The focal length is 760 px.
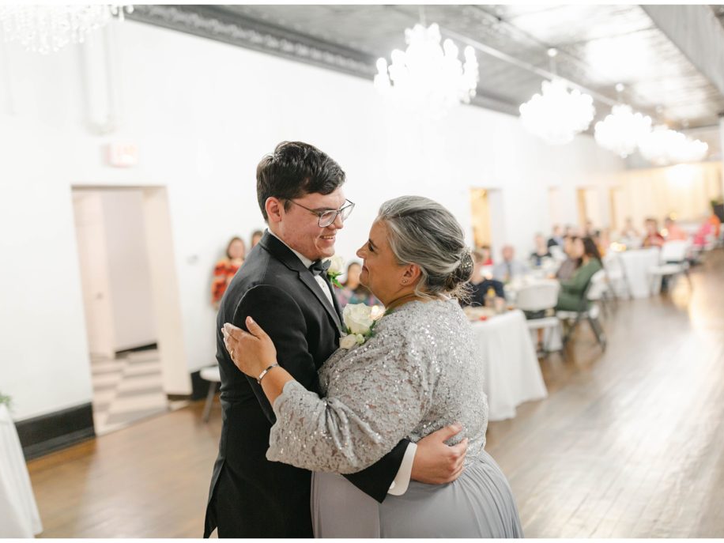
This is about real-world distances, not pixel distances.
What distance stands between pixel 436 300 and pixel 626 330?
8592mm

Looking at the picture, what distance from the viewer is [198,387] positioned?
24.9 ft

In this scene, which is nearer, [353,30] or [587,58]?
[353,30]

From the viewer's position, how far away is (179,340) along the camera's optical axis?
7.54 m

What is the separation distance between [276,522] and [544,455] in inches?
136

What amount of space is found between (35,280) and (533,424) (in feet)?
13.3

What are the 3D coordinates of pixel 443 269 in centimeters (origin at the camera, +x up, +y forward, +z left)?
(0, 175, -19)

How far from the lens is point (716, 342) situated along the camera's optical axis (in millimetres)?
8350

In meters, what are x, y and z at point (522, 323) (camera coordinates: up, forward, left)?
(-0.47, 6.80, -1.44)

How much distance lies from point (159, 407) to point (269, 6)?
13.6 feet

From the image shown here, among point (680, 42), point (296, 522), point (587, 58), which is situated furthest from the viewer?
point (587, 58)

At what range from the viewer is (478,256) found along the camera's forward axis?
918cm

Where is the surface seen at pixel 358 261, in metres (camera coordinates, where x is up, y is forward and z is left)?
(0.13, 9.70, 0.04)

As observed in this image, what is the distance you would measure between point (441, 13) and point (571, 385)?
13.4ft

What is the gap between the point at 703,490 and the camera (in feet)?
13.6

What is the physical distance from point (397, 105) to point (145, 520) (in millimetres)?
4020

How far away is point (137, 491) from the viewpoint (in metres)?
4.87

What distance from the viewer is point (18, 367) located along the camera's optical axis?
234 inches

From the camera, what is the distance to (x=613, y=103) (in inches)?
574

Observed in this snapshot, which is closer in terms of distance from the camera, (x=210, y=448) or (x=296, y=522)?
(x=296, y=522)

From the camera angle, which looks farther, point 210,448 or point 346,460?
point 210,448

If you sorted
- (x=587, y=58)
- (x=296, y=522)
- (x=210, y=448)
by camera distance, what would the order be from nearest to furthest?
(x=296, y=522)
(x=210, y=448)
(x=587, y=58)

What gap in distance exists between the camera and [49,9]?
4040mm
